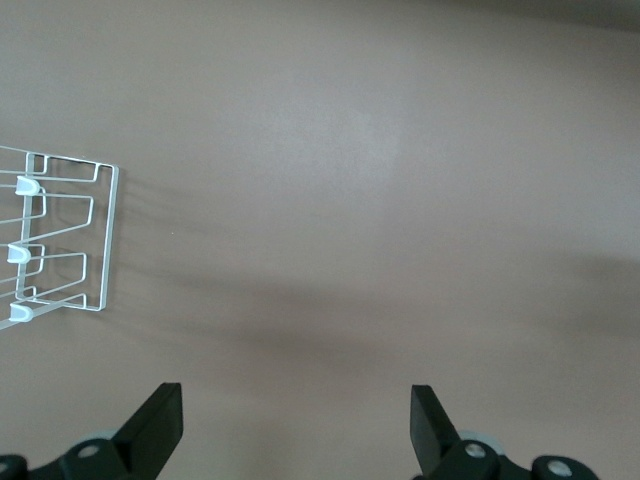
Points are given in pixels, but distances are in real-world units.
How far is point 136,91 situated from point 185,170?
13.5cm

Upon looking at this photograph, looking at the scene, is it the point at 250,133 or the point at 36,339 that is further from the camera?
the point at 36,339

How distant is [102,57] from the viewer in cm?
56.6

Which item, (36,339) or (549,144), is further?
(36,339)

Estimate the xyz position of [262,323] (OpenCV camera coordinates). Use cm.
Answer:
(-9.5, 12.4, 60.9)

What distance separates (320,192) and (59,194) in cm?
39.9

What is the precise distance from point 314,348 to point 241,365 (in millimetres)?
120

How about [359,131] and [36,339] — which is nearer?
[359,131]

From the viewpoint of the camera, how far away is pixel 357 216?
1.931 ft

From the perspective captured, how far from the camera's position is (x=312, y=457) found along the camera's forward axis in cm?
63.3

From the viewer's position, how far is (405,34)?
55.8cm

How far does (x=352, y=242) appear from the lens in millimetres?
593

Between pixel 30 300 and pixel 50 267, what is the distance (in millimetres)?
60

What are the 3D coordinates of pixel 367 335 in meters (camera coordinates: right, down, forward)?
(0.070, 0.143, 0.609)

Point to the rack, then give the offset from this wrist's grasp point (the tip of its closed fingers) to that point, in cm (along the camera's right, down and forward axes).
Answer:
(61, 241), offset (-39.5, -6.7, 43.1)

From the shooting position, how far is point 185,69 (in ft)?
1.86

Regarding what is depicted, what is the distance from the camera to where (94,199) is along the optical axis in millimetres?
588

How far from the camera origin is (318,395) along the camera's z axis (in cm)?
62.1
